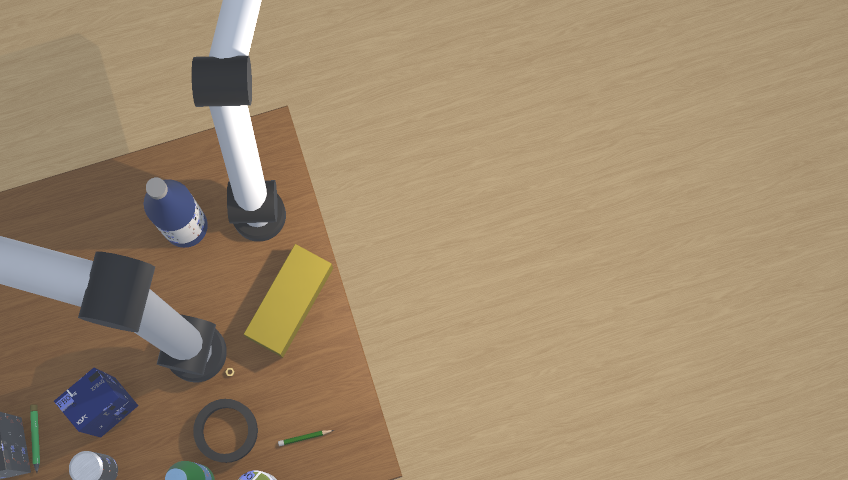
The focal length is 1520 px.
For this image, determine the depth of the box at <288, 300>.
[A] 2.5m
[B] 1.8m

A

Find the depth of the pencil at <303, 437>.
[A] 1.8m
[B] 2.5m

B

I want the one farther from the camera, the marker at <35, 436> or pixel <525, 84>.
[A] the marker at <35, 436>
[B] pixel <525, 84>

B

